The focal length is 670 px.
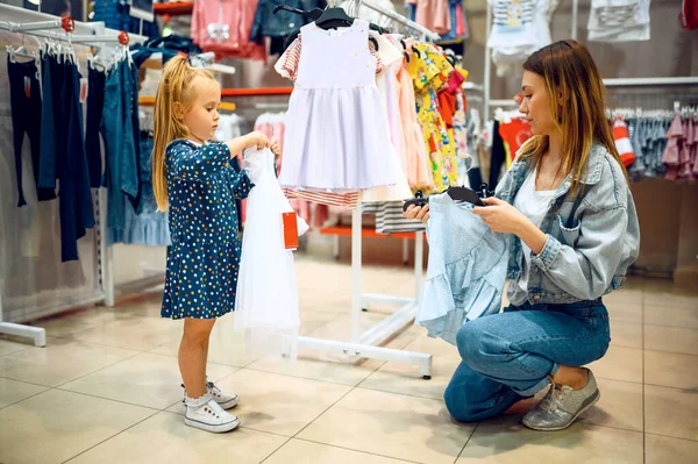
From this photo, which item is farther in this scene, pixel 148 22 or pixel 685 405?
pixel 148 22

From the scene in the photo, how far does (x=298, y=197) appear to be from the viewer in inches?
116

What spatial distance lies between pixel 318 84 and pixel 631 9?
3.14 metres

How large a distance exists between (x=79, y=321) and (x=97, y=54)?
1.58 m

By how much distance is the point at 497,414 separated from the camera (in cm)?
246

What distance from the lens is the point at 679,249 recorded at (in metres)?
5.41

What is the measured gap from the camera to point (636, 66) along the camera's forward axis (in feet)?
17.9

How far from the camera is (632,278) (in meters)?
5.23

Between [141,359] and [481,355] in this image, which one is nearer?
[481,355]

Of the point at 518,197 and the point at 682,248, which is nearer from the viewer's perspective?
the point at 518,197

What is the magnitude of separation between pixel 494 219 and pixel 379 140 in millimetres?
879

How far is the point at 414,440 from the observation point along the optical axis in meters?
2.27

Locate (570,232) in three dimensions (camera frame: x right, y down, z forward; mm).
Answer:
(704, 0, 2121)

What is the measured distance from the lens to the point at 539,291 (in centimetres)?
225

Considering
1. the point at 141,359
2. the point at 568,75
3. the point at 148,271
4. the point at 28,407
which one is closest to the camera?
the point at 568,75

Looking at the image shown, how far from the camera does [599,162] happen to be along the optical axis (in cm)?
213

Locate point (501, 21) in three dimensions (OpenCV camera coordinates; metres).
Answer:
(1.17, -1.62, 5.13)

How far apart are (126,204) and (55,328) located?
0.90m

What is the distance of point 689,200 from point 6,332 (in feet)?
16.2

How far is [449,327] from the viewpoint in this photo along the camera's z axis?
94.5 inches

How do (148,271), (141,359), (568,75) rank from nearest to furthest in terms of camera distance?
(568,75), (141,359), (148,271)

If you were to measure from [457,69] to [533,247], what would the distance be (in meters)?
2.00

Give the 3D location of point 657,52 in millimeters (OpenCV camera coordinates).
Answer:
(2491, -1445, 5387)
